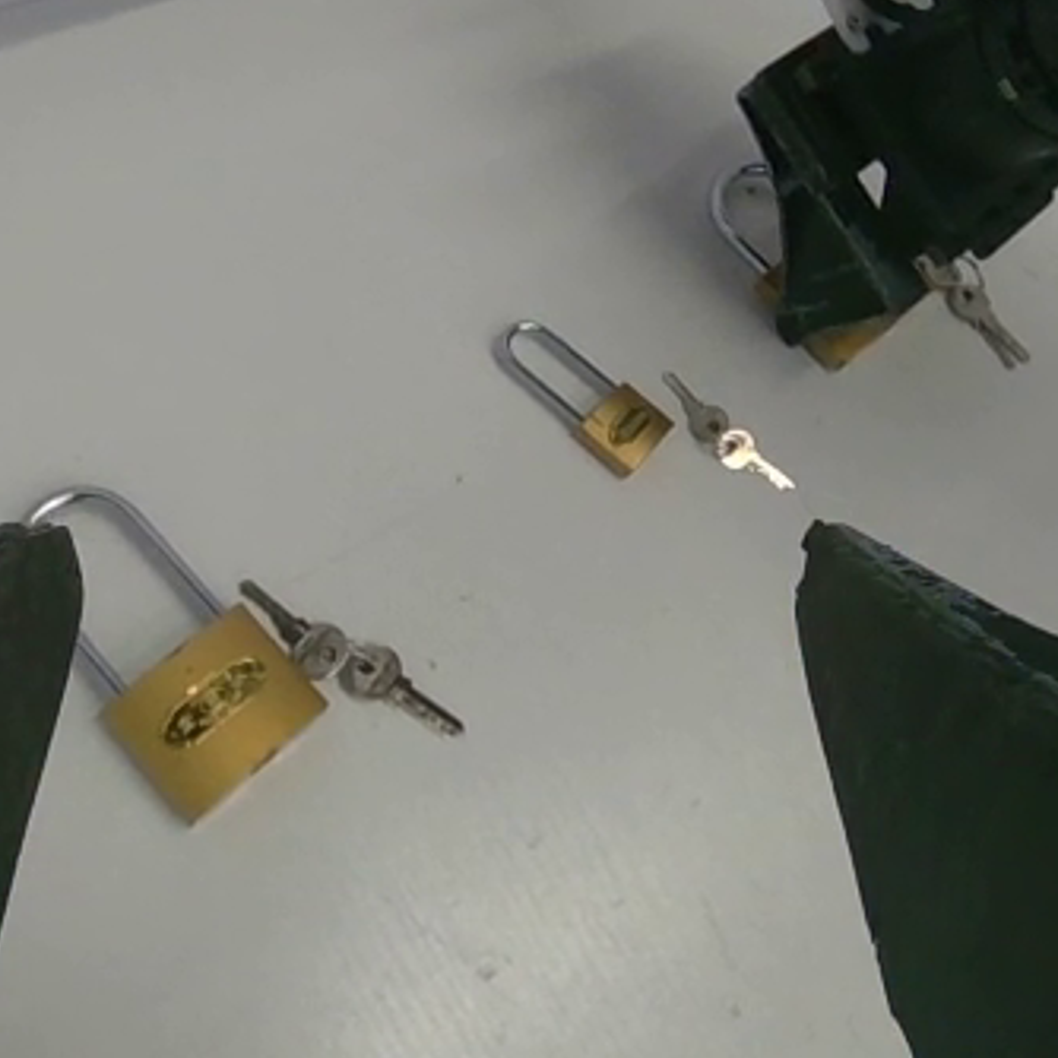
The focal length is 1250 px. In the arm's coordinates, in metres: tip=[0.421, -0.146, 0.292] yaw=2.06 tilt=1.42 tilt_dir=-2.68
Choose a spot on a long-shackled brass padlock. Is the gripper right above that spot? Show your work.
Long-shackled brass padlock: at (831, 346)
Going straight down, the gripper lands at: (255, 903)
Gap right in the image ≈ 0.217 m
Gap up in the image ≈ 0.223 m
Image right, in the arm's axes = (cos(yaw), sin(yaw)) = (cos(2.06), sin(2.06)) = (-0.470, 0.883)
Image up, in the arm's axes = (-sin(yaw), cos(yaw)) = (-0.883, -0.470)
Move = gap right × image right + gap up × image up = 0.217 × (-0.470, 0.883) + 0.223 × (-0.883, -0.470) = (-0.299, 0.087) m
Target = tip + move = (0.421, -0.146) + (-0.299, 0.087) = (0.122, -0.059) m
Length of the move = √((-0.299)² + 0.087²) = 0.311 m
Lined up (within 0.02 m)? 0.311 ≥ 0.02, so no
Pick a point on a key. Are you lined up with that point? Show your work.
Key: at (375, 673)
Going straight down, the gripper lands at: (255, 903)
Gap right in the image ≈ 0.034 m
Gap up in the image ≈ 0.074 m
Image right, in the arm's axes = (cos(yaw), sin(yaw)) = (cos(2.06), sin(2.06)) = (-0.470, 0.883)
Image up, in the arm's axes = (-sin(yaw), cos(yaw)) = (-0.883, -0.470)
Move = gap right × image right + gap up × image up = 0.034 × (-0.470, 0.883) + 0.074 × (-0.883, -0.470) = (-0.081, -0.005) m
Target = tip + move = (0.421, -0.146) + (-0.081, -0.005) = (0.340, -0.151) m
Length of the move = √((-0.081)² + (-0.005)²) = 0.081 m
Lined up (within 0.02 m)? 0.081 ≥ 0.02, so no
